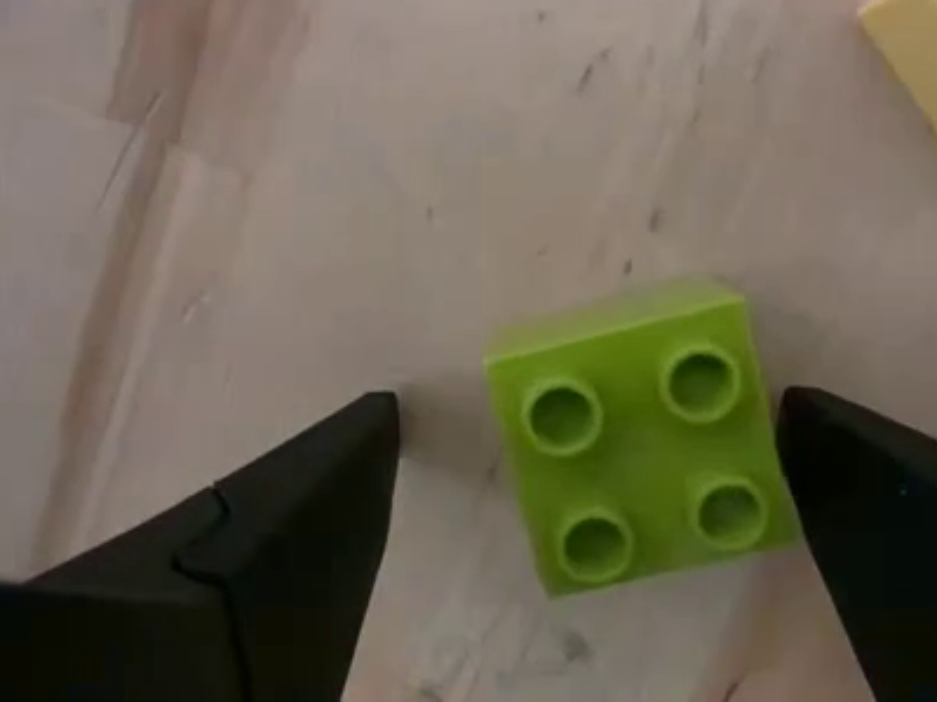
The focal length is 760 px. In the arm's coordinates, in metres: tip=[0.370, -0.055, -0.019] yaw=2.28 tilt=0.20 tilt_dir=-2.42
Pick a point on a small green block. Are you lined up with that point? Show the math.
Small green block: pixel (642, 433)
Going straight down, the gripper lands at: (595, 419)
Offset right in the picture ≈ 0.003 m
Offset up in the picture ≈ 0.007 m
Picture right, in the arm's axes = (cos(yaw), sin(yaw)) = (cos(2.28), sin(2.28)) = (-0.651, 0.759)
Picture up, in the arm's axes = (-sin(yaw), cos(yaw)) = (-0.759, -0.651)
Move = offset right × picture right + offset up × picture up = 0.003 × (-0.651, 0.759) + 0.007 × (-0.759, -0.651) = (-0.007, -0.002) m
New position = tip + move = (0.370, -0.055) + (-0.007, -0.002) = (0.363, -0.057) m
Distance to move = √((-0.007)² + (-0.002)²) = 0.007 m
Lined up (within 0.02 m)? 0.007 < 0.02, so yes
